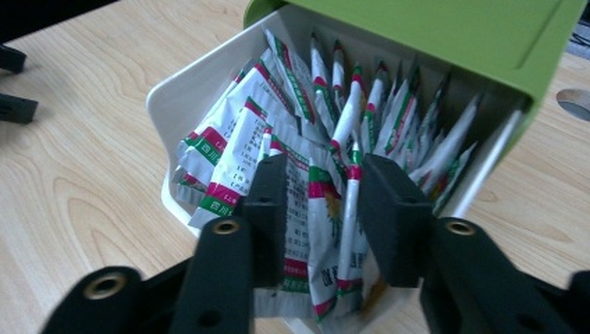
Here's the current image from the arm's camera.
Q: The box @ (173,105) — depth, in mm? Just the number.
A: 151
Q: distance from camera to the spot at pixel (60,227), in mm? Just the number.
A: 218
Q: distance the box @ (173,105) and the spot at pixel (562,41)
In mm, please. Just the number.
A: 181
Q: Is the spot at pixel (562,41) less than 60 millimeters out from the lens? (yes/no)
A: No
Q: For this image, is the camera closer to the spot at pixel (558,234) or not, when compared with the spot at pixel (394,267)? (yes/no)
A: No
Q: Can you tell how much farther the camera is from the spot at pixel (579,149) than from the spot at pixel (240,93), in mm? Just the number.
A: 103
Q: Work out how far the spot at pixel (331,91) is from the camera's viewpoint. In mm, please. Just the number.
A: 164
